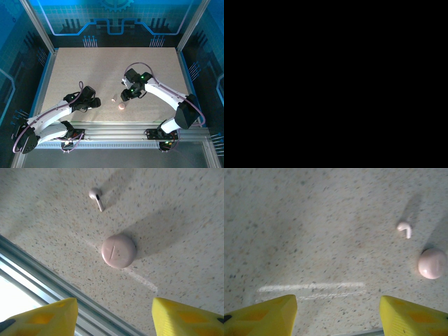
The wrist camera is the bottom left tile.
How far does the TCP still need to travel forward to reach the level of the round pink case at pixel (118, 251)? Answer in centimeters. Around 10.0 centimeters forward.
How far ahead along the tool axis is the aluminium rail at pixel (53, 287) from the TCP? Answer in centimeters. Around 14.9 centimeters forward.
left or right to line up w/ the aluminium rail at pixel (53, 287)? Hmm, left.
